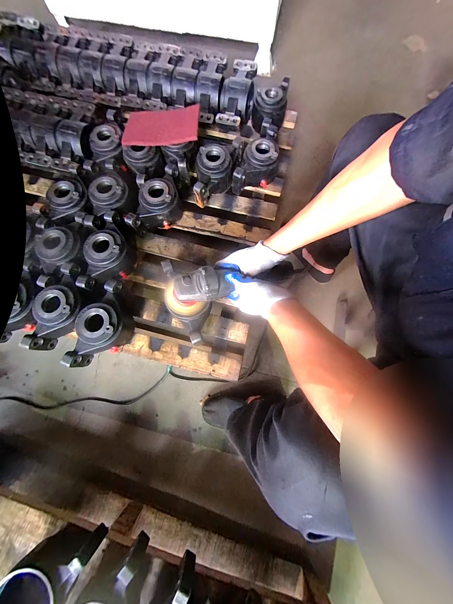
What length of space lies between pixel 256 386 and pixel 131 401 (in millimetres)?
387

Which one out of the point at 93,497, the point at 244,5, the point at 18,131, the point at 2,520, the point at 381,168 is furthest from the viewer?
the point at 244,5

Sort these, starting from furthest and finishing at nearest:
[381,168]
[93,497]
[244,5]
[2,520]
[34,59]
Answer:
[244,5]
[34,59]
[93,497]
[2,520]
[381,168]

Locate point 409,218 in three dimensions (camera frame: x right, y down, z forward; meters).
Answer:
(0.290, -0.132, 0.337)

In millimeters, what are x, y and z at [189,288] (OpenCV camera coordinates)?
(-77, -28, 447)

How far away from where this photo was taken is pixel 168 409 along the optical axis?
2.117ft

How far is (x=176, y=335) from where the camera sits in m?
0.702

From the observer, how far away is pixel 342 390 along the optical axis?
0.652ft

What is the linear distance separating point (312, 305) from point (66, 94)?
3.788 feet

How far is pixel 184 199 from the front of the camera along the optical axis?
720mm

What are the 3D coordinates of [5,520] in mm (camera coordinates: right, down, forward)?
(-495, 490, 477)

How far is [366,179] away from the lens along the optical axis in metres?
0.287

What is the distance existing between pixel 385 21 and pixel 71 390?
84.71 inches

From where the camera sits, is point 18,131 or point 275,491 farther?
point 18,131

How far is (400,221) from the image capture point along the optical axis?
1.141 feet

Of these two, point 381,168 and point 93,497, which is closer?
point 381,168

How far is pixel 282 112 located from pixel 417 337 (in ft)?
2.697

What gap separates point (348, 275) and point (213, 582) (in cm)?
85.3

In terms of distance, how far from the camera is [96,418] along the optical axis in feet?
2.109

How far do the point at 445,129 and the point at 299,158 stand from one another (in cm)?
80.4

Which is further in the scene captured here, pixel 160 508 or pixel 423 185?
pixel 160 508

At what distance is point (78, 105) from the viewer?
2.215ft

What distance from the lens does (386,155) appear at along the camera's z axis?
26.3 centimetres
